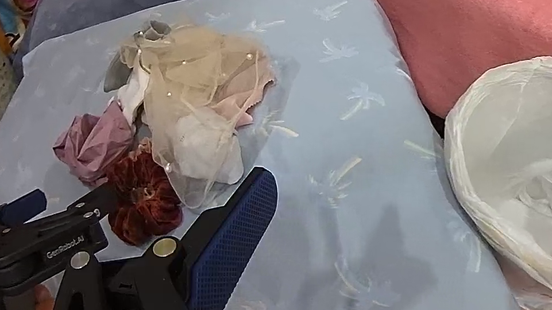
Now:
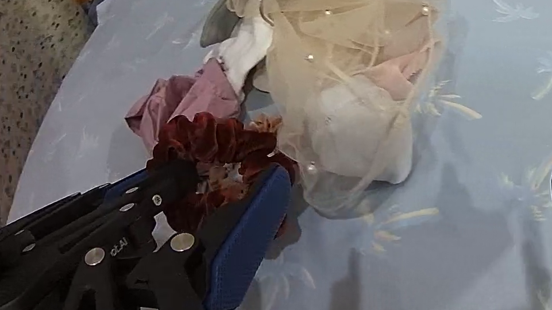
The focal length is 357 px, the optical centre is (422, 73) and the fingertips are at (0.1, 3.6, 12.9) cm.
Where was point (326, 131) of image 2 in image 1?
[181, 146]
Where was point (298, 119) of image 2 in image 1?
[163, 139]
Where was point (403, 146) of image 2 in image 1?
[232, 155]
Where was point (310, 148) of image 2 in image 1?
[174, 160]
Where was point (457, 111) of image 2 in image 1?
[281, 132]
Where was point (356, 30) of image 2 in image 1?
[203, 74]
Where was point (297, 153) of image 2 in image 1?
[167, 164]
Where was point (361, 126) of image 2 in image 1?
[202, 141]
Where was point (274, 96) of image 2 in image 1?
[150, 125]
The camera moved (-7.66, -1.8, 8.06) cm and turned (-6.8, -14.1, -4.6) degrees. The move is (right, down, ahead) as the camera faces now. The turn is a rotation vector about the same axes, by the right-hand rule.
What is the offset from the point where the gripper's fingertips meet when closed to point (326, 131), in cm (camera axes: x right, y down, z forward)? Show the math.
Same point in image 1: (181, 146)
Lens distortion: too large to triangulate
Depth by eye: about 18.8 cm
Right of the camera: about -5.3 cm
Down from the camera: about 3.2 cm
From the fingertips = (right, down, depth) - fingertips = (-5.3, 3.2, 18.8) - (0.1, 3.6, 12.9) = (-5.4, -0.4, 5.9) cm
Between the fingers? no
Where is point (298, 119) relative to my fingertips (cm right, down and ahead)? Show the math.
Same point in image 1: (163, 139)
Lens distortion: too large to triangulate
Depth by eye: about 18.7 cm
Right of the camera: about -6.9 cm
Down from the camera: about 2.6 cm
From the fingertips = (right, down, depth) - fingertips = (-6.9, 2.6, 18.7) - (0.1, 3.6, 12.9) = (-7.0, -1.0, 5.8) cm
Between the fingers? no
